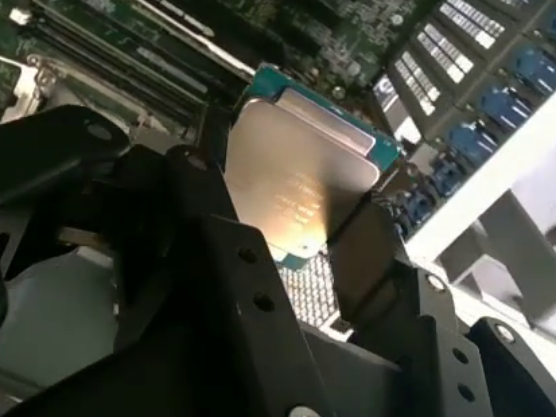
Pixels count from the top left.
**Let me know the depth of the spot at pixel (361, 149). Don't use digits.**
one hundred forty millimetres

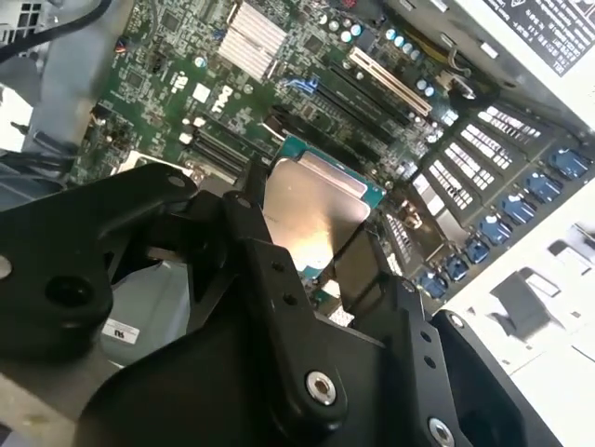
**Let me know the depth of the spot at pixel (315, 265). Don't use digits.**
one hundred fifty-five millimetres

